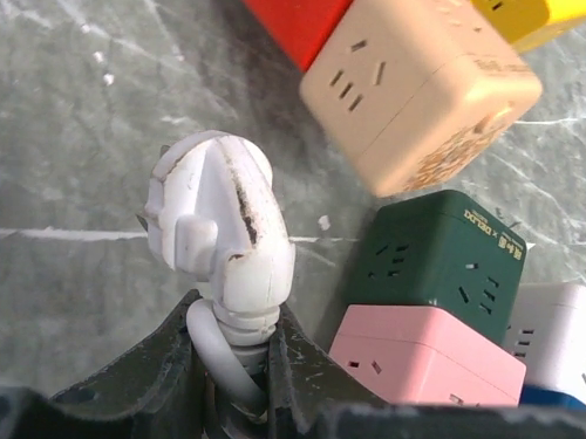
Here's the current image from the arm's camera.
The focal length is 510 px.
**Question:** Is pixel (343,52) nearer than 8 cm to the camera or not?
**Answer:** No

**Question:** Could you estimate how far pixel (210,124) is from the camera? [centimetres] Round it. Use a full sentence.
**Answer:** Along the camera's viewing axis, pixel (210,124) is 24 cm out.

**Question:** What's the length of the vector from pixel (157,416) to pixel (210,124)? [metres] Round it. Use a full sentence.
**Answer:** Measured point to point, pixel (157,416) and pixel (210,124) are 0.19 m apart.

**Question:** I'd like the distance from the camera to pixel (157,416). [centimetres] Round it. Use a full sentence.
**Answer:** Pixel (157,416) has a depth from the camera of 6 cm.

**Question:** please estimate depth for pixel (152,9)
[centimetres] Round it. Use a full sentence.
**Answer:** The camera is separated from pixel (152,9) by 24 cm.

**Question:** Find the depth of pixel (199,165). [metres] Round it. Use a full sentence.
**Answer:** The camera is separated from pixel (199,165) by 0.10 m.

